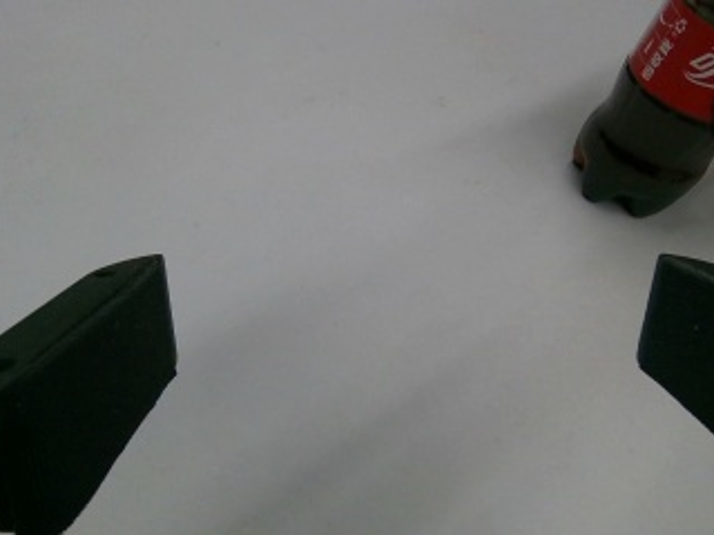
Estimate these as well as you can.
Query: Which of the two, the surface at (34, 76) or the surface at (259, 364), is further from the camera? Tell me briefly.
Result: It would be the surface at (34, 76).
Query: In this image, which is closer: the surface at (418, 208) or the surface at (668, 509)? Tell me briefly.
Result: The surface at (668, 509) sits closer.
Query: From this vantage point, how far off is the surface at (226, 59)? A rough figure will do. Tell me briefly.
Result: It's about 29 cm away.
